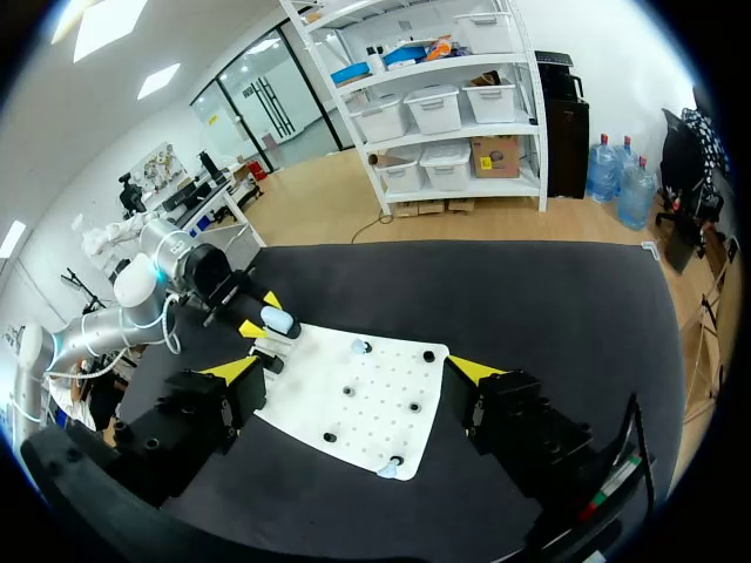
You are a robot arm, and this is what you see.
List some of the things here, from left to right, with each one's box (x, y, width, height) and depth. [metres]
- white pegboard: [256, 325, 192, 156], 0.254 m
- blue tray: [331, 62, 39, 22], 1.068 m
- white storage bin: [351, 94, 56, 49], 1.236 m
- white metal shelf: [364, 109, 175, 43], 0.955 m
- white storage bin: [376, 145, 51, 49], 1.553 m
- white metal shelf: [385, 167, 155, 37], 1.265 m
- cardboard box: [394, 202, 25, 15], 1.739 m
- white storage bin: [404, 86, 57, 49], 1.048 m
- cardboard box: [419, 199, 26, 16], 1.650 m
- white storage bin: [420, 140, 51, 51], 1.328 m
- cardboard box: [448, 198, 27, 13], 1.546 m
- white storage bin: [464, 80, 52, 43], 0.961 m
- cardboard box: [472, 136, 48, 42], 1.282 m

